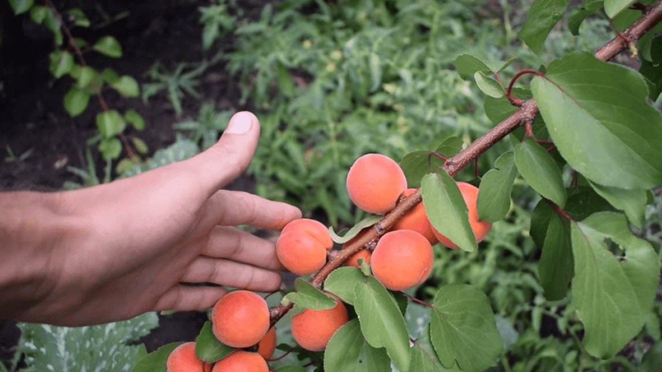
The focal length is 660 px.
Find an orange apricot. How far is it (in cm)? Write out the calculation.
Position in the image: (402, 259)
Endpoints: (374, 275), (429, 244)
Apparent size = √((429 − 374)² + (275 − 244)²) = 63 px
Physical size ≈ 4.3 cm
Distance = focal length × physical size ÷ apparent size = 660 × 4.3 ÷ 63 = 45.0 cm
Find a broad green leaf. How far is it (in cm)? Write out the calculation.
Position in the image: (604, 122)
Endpoints: (551, 62), (661, 182)
Apparent size = √((661 − 551)² + (182 − 62)²) = 163 px
Physical size ≈ 9.4 cm
Distance = focal length × physical size ÷ apparent size = 660 × 9.4 ÷ 163 = 38.1 cm
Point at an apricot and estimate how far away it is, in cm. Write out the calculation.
Position in the image: (470, 217)
Endpoints: (457, 249), (476, 187)
Apparent size = √((476 − 457)² + (249 − 187)²) = 65 px
Physical size ≈ 4.6 cm
Distance = focal length × physical size ÷ apparent size = 660 × 4.6 ÷ 65 = 46.7 cm
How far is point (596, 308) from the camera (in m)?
0.399
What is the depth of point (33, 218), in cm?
45.9
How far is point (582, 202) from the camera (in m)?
0.496
